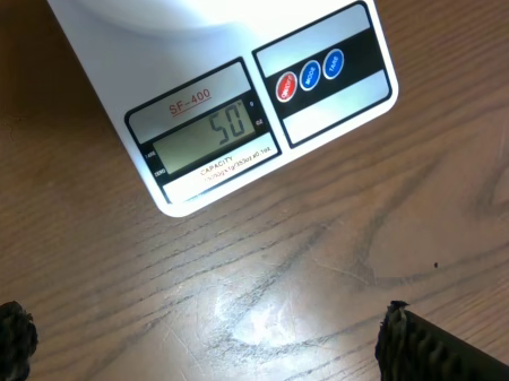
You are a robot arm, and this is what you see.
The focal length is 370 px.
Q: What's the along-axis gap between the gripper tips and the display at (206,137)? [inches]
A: I'd say 4.5 in.
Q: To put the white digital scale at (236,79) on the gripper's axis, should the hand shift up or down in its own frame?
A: Go up.
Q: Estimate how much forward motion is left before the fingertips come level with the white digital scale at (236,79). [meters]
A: I'd say 0.125 m.
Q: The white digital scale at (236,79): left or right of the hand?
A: It's right for the white digital scale at (236,79).
